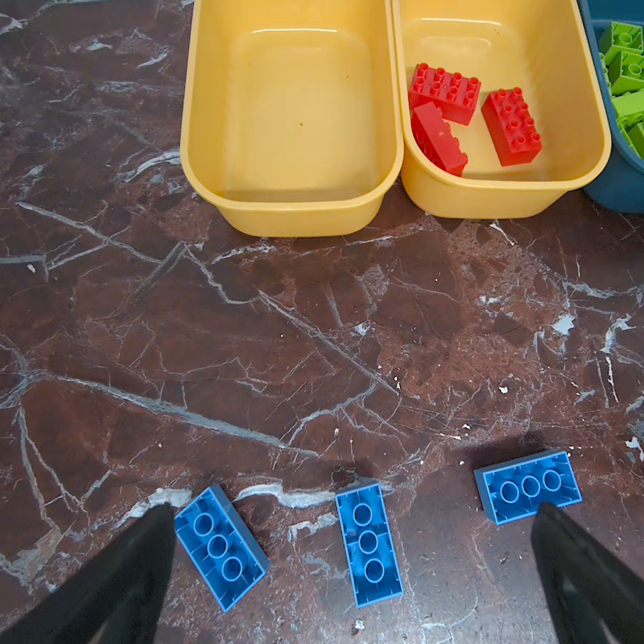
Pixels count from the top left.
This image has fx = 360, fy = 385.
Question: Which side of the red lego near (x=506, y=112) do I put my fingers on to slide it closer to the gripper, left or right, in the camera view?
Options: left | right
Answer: right

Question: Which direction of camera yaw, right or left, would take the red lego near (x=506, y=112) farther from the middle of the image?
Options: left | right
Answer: left

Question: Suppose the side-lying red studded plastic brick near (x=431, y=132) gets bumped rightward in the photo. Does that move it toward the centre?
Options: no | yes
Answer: no

